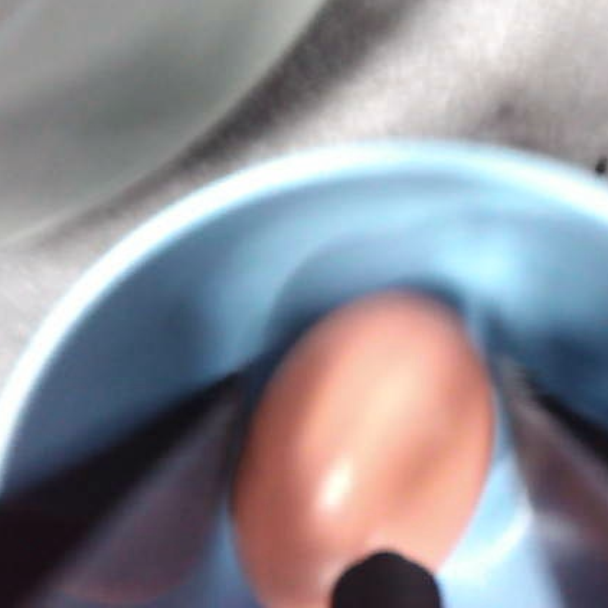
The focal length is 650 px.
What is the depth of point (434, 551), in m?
0.11
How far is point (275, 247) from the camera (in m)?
0.11
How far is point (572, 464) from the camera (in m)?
0.10
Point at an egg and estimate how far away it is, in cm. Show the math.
Pixel: (368, 443)
Opposite edges: (242, 450), (492, 450)
Span in the image = 492 - 242 = 250 px
Actual span ≈ 4.6 cm
Depth = focal length · actual span / span in the image = 650 · 4.6 / 250 = 12.0 cm
